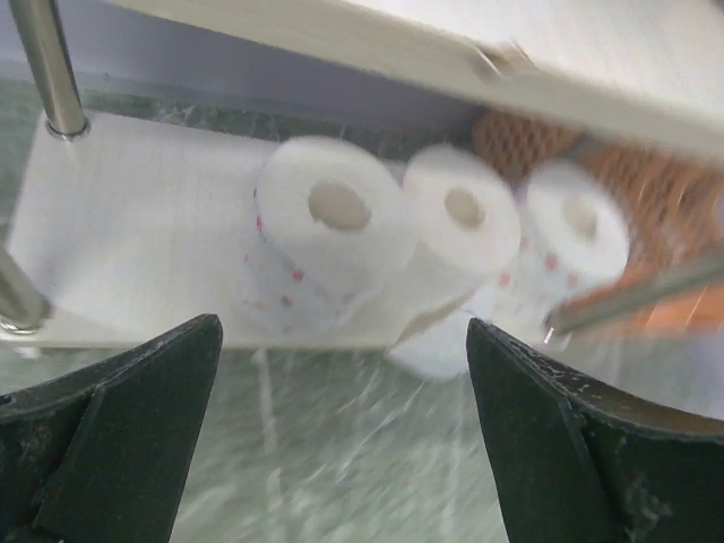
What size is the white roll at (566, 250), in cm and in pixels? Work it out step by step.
Physical size ≈ 12.1 cm
Endpoints: (555, 305), (584, 171)
Size in the image = √((584 - 555)² + (305 - 171)²) = 137 px
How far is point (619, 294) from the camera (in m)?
0.388
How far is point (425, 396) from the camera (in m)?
0.447
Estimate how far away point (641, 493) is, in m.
0.061
